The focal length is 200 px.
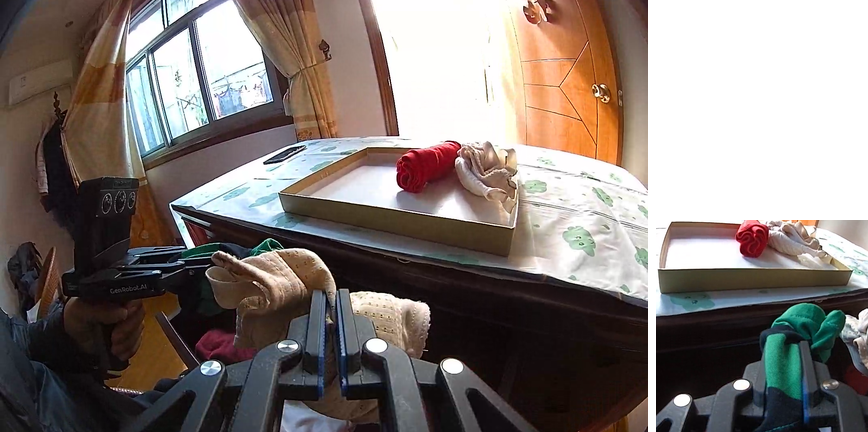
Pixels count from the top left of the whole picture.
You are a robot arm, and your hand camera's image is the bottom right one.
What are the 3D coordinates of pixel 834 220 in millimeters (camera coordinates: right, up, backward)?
(405, 592, -925)

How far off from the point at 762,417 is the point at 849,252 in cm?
60.0

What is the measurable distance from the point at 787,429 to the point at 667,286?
18.7cm

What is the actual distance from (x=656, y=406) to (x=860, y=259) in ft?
2.046

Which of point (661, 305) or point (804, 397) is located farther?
point (661, 305)

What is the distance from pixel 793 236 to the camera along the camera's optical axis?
345mm

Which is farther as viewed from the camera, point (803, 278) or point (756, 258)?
point (756, 258)

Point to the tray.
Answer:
[754, 279]

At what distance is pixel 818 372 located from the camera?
3.70 inches

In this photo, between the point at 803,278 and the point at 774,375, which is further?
the point at 803,278

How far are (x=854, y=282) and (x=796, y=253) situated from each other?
4.98 inches

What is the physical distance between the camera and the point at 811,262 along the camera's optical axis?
358 mm

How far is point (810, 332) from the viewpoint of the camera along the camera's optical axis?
0.136 metres

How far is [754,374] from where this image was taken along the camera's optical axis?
97 mm

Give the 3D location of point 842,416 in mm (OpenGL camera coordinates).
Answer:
(29, -35, -63)

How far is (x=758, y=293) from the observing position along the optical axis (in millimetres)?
237

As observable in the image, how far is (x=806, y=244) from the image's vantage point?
0.337 m

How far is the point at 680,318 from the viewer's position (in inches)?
6.97
